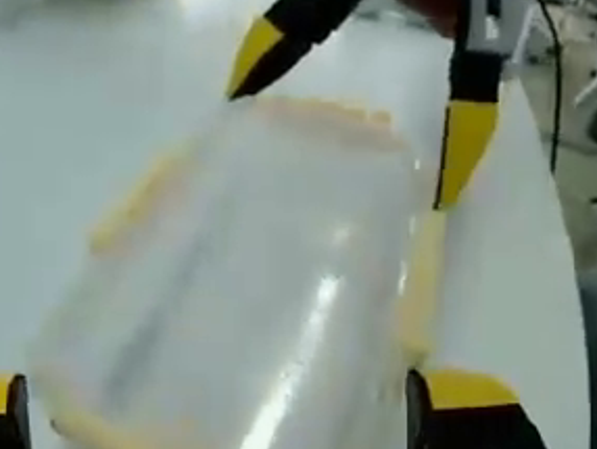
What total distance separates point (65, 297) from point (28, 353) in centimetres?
3.8

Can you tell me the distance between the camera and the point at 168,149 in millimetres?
292

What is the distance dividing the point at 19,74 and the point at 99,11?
17.5 centimetres

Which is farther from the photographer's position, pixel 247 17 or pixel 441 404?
pixel 247 17

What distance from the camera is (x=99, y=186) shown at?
0.260 meters

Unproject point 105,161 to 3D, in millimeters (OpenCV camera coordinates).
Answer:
(-130, -41, 278)

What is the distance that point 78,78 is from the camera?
0.353 metres

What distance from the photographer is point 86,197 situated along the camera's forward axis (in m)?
0.252

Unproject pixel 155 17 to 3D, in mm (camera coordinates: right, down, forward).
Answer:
(-164, -244, 464)

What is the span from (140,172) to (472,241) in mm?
216

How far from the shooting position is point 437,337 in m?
0.214

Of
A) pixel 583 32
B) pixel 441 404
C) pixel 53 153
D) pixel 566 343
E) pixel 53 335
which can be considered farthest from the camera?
pixel 583 32

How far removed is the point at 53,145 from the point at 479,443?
31.5cm

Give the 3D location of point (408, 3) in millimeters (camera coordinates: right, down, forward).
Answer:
(65, -118, 218)

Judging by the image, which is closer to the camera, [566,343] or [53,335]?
[53,335]

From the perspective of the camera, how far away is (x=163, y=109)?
0.325 m

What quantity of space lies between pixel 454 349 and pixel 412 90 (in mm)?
255

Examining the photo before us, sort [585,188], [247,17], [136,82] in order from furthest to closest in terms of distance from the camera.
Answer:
[585,188]
[247,17]
[136,82]

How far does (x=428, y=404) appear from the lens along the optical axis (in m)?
0.101

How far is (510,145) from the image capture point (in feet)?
1.120

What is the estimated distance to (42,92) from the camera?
0.333 meters

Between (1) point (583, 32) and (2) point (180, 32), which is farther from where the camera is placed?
(1) point (583, 32)

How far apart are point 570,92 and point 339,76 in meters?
2.365
